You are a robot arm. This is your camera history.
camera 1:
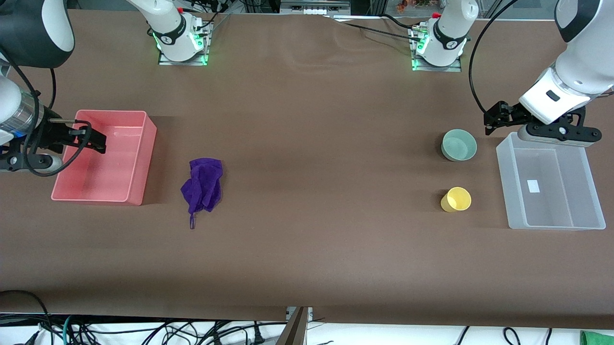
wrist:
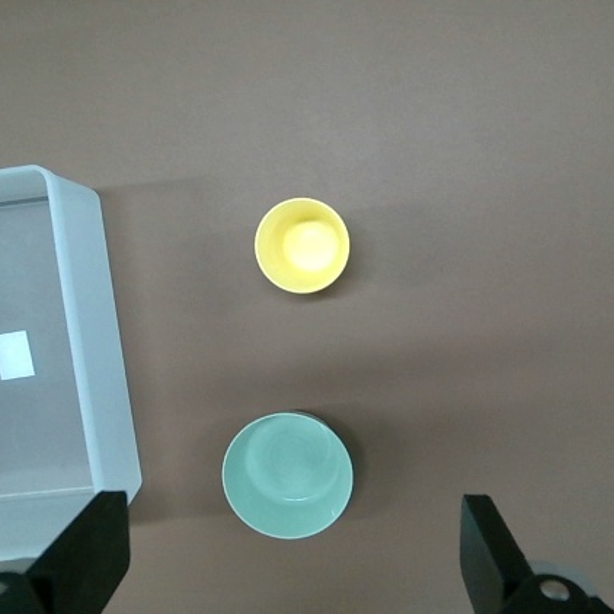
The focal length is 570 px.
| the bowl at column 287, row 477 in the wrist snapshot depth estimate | 22.0 inches |
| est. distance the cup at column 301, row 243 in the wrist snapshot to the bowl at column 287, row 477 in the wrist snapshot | 9.1 inches |
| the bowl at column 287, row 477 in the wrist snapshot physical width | 4.9 inches |
